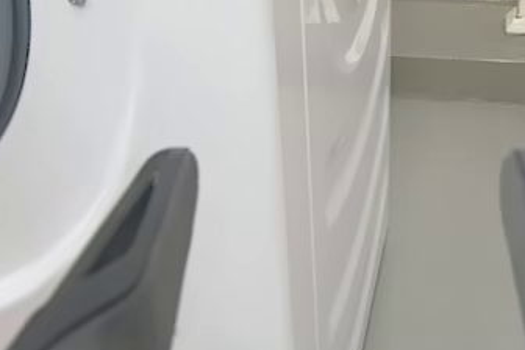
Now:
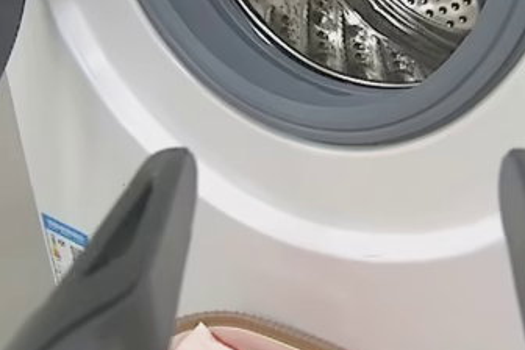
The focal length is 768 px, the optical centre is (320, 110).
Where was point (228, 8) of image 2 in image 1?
out of view
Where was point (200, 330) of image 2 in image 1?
out of view
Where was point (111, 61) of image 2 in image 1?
out of view
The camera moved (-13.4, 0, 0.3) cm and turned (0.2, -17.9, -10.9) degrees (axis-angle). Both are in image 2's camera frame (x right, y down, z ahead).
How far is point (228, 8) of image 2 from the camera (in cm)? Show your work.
Match in image 1: out of view, so can't triangulate
Estimated depth ≈ 62.3 cm
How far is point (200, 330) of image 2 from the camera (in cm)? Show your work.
Match in image 1: out of view, so can't triangulate
Estimated depth ≈ 59.6 cm
